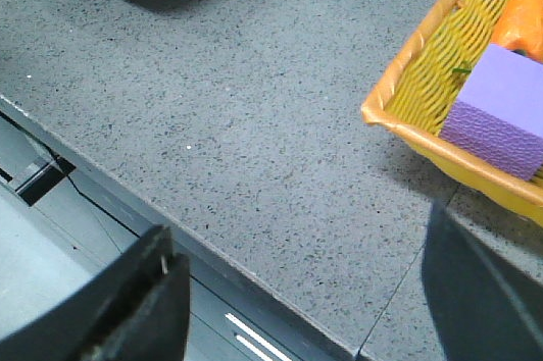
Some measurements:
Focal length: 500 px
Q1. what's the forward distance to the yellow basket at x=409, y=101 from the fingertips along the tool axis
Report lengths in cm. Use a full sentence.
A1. The yellow basket at x=409, y=101 lies ahead of the gripper tips, along the gripper axis, by 22 cm.

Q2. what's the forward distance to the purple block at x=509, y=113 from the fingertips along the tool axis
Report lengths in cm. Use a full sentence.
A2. The purple block at x=509, y=113 lies ahead of the gripper tips, along the gripper axis, by 18 cm.

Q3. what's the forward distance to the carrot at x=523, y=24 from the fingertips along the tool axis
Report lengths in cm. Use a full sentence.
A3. The carrot at x=523, y=24 lies ahead of the gripper tips, along the gripper axis, by 28 cm.

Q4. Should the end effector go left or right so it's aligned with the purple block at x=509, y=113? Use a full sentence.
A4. The lateral correction needed for the purple block at x=509, y=113 is to the right.

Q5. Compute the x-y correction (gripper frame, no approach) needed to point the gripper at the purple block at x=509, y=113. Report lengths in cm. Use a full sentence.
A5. Aligning the claw with the purple block at x=509, y=113 in the gripper's own frame takes 12 cm right and 3 cm down.

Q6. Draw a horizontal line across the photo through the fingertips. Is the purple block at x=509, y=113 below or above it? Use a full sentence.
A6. The purple block at x=509, y=113 appears above the fingertips in the photo.

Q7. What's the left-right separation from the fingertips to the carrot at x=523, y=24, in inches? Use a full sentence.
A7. I need to move sideways to line up with the carrot at x=523, y=24, and the move is 7 in right.

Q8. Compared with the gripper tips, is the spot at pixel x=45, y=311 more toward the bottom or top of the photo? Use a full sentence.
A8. The spot at pixel x=45, y=311 is nearer the bottom of the photo than the gripper tips.

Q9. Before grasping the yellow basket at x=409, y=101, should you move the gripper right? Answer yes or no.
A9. Yes

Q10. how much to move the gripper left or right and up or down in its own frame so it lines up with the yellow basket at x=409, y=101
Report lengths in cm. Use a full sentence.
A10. To center the yellow basket at x=409, y=101 on the tool axis, the gripper moves 7 cm right and 3 cm down.

